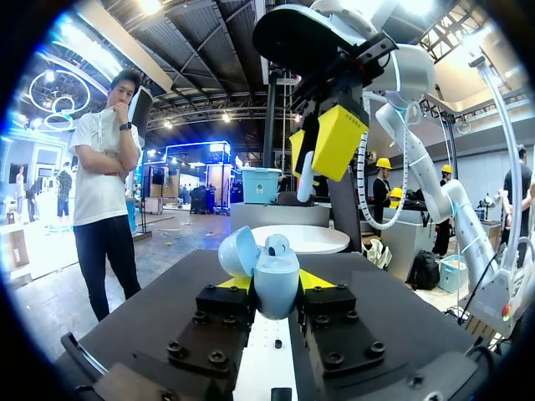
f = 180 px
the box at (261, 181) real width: 0.29m
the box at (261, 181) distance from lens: 1.48m
